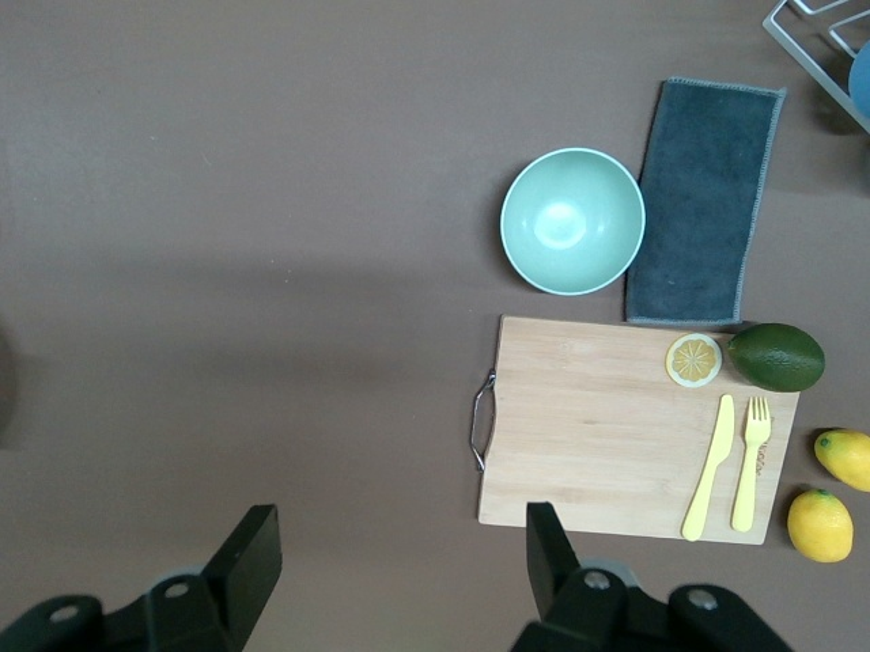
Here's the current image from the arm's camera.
After going 60 cm forward, am I still short of the pale green bowl at [574, 220]? no
Sideways move to line up with the pale green bowl at [574, 220], please. 14.9 cm right, approximately.
Is it an upward or downward move in the gripper's image to point at the pale green bowl at [574, 220]? Up, toward the pale green bowl at [574, 220].
